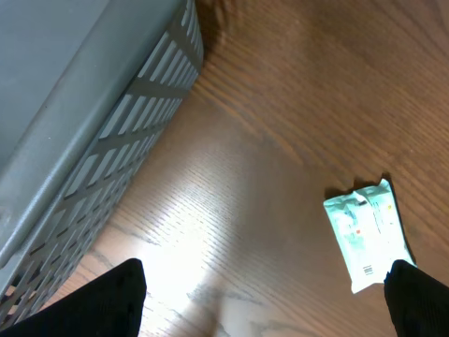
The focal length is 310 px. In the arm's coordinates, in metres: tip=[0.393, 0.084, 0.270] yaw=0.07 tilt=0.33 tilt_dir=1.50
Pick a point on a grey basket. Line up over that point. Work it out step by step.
Grey basket: pixel (99, 122)
Going straight down, the gripper lands at: (251, 165)
Gap right in the picture ≈ -0.061 m
Gap up in the picture ≈ 0.047 m
Picture right, in the arm's axes = (cos(yaw), sin(yaw)) = (cos(0.07), sin(0.07)) = (0.998, 0.070)
Picture up, in the arm's axes = (-sin(yaw), cos(yaw)) = (-0.070, 0.998)
Move = gap right × picture right + gap up × picture up = -0.061 × (0.998, 0.070) + 0.047 × (-0.070, 0.998) = (-0.064, 0.043) m
New position = tip + move = (0.393, 0.084) + (-0.064, 0.043) = (0.329, 0.127) m
Length of the move = √((-0.064)² + 0.043²) = 0.077 m
Lined up before the move (within 0.02 m)? 0.077 ≥ 0.02, so no
